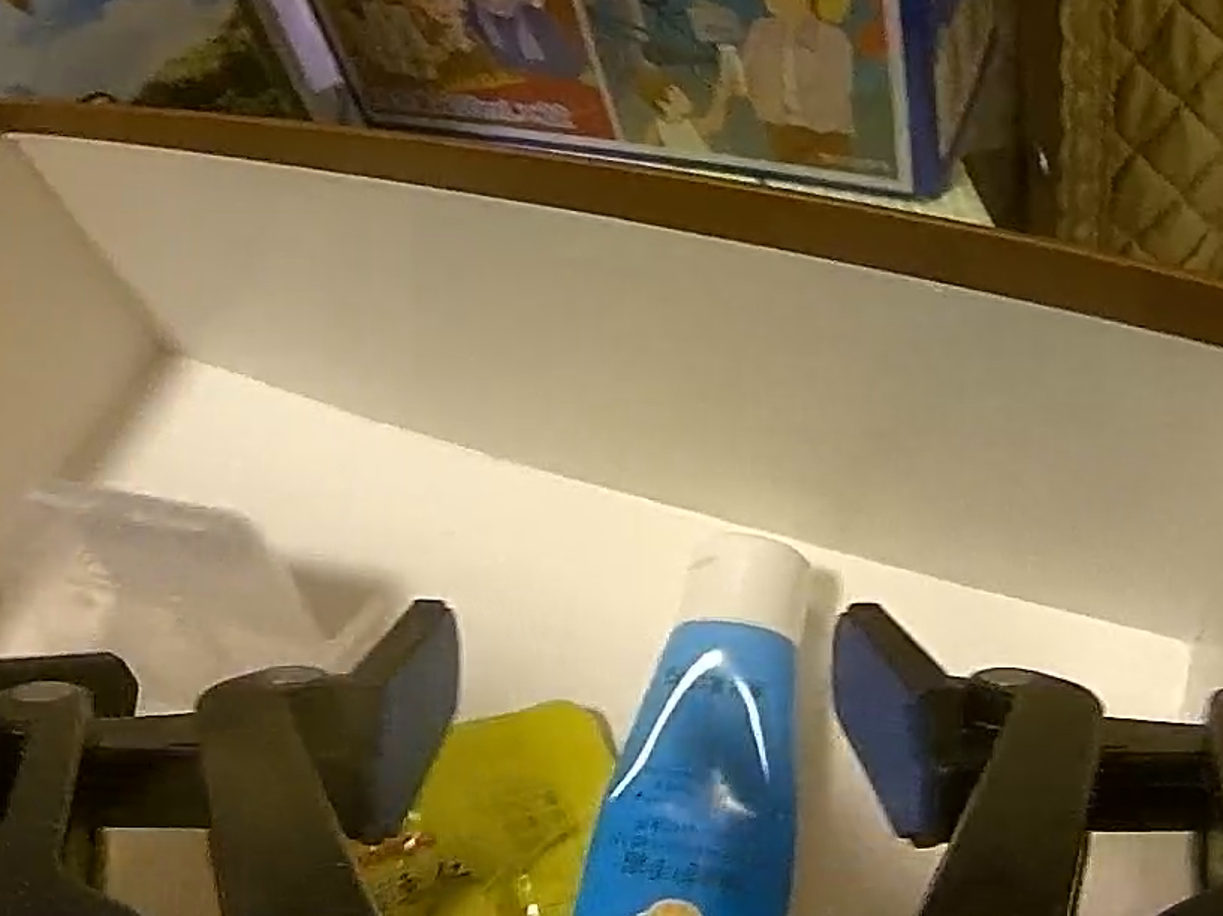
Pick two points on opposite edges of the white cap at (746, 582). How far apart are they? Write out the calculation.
True size ~ 2.8 cm
Edge pixels: (686, 571), (809, 594)
Apparent size = sqrt((809 - 686)**2 + (594 - 571)**2) = 125 px
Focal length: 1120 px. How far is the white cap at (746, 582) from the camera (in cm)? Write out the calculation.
Depth = focal length * true size / apparent size = 1120 * 2.8 / 125 = 25.1 cm
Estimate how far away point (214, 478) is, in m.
0.328
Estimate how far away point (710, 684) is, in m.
0.227
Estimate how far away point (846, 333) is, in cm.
19.8
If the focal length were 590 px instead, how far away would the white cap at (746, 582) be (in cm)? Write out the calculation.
Depth = focal length * true size / apparent size = 590 * 2.8 / 125 = 13.2 cm
